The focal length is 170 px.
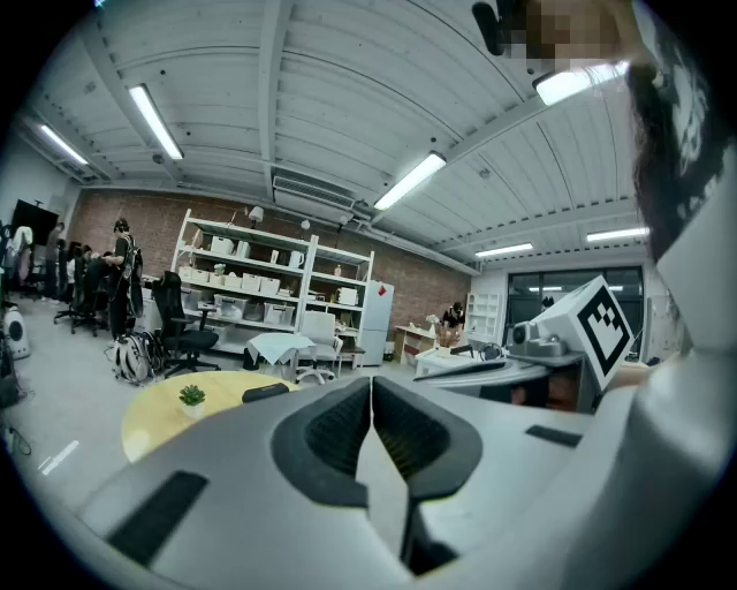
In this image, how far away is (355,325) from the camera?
289.2 cm

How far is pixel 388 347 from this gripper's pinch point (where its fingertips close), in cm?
356.3

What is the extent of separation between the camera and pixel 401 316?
383.2 cm

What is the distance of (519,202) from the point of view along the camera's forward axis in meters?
1.898

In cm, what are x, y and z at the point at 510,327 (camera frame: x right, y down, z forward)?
(376.0, 94.0, 387.5)

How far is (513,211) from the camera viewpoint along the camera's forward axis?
7.076ft

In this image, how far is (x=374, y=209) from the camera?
299.6cm

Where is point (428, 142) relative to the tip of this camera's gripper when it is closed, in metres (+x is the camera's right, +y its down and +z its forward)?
(0.607, -1.644, 1.328)

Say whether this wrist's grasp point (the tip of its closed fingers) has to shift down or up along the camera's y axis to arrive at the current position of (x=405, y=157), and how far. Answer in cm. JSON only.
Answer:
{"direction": "up", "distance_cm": 165.3}

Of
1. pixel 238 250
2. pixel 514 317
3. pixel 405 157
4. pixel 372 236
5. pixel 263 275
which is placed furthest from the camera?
pixel 514 317

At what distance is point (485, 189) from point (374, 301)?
2.382 m

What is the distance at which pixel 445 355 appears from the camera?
3.917ft

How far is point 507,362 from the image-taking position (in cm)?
13.4

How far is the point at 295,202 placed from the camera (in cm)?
249.3

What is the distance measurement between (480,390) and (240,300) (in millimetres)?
2510

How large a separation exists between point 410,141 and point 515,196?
1.665m

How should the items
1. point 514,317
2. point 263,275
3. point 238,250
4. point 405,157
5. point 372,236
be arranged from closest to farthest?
point 405,157
point 238,250
point 263,275
point 372,236
point 514,317

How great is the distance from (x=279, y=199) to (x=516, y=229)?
403.1 cm

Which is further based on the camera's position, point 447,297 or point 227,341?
point 447,297

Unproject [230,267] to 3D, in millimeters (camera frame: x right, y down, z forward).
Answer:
(-2243, -402, 2336)

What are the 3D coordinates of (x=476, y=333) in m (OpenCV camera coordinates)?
(2.964, 1.145, 4.375)

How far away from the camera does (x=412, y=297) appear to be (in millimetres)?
3977

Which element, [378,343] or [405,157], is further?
[378,343]

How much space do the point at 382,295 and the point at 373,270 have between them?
790 mm

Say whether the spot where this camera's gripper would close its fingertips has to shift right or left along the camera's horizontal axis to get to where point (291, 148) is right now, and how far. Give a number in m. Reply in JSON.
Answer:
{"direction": "left", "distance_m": 0.994}

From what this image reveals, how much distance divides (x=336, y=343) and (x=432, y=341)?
1.557 metres
